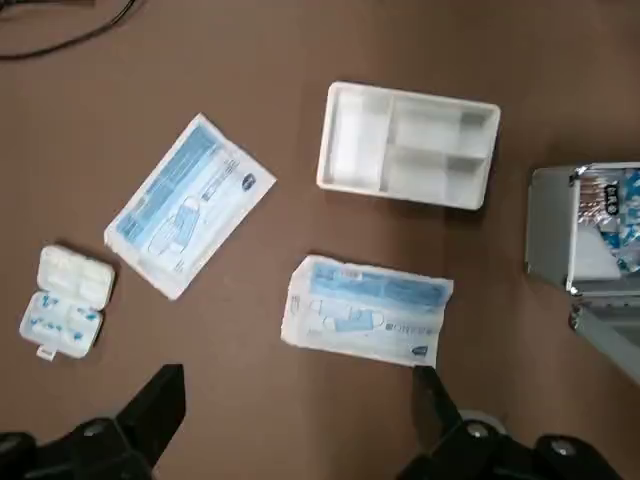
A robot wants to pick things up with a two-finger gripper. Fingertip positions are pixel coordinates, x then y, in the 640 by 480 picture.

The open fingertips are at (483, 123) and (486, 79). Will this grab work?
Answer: No

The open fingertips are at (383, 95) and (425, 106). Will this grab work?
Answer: No

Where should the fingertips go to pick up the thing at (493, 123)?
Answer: [[410, 113], [414, 89]]

